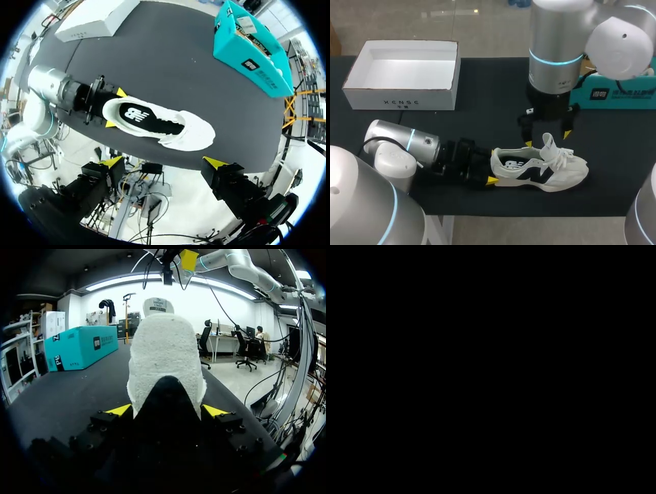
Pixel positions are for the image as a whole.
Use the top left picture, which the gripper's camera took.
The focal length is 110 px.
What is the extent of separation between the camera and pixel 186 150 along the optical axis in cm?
28.6

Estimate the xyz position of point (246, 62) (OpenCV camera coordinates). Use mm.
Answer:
(280, -196, 247)

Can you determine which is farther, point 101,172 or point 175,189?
point 175,189

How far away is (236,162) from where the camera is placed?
34.3cm

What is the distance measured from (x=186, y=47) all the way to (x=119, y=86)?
26.6cm

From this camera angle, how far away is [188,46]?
1.016 feet

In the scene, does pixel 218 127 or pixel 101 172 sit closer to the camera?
pixel 101 172

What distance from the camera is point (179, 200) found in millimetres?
1151

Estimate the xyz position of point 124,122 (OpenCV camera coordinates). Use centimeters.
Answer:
(-10.3, 0.6, 27.1)

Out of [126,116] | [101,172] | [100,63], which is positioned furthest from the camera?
[100,63]

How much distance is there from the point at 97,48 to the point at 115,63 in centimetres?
13.2

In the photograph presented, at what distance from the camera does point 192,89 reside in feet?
1.045

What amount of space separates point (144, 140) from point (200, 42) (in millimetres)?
403

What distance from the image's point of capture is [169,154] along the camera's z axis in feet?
1.068

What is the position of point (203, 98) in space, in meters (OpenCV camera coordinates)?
(0.125, -0.070, 0.322)

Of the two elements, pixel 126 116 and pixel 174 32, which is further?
pixel 174 32

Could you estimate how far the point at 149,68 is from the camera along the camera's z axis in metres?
0.308

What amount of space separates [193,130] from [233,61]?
28.9 centimetres

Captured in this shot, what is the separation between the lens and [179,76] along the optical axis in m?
0.315

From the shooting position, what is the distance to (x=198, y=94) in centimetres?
32.0

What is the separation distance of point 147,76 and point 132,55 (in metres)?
0.101

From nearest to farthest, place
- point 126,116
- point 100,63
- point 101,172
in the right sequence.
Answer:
point 101,172
point 126,116
point 100,63

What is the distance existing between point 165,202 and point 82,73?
1.093 m
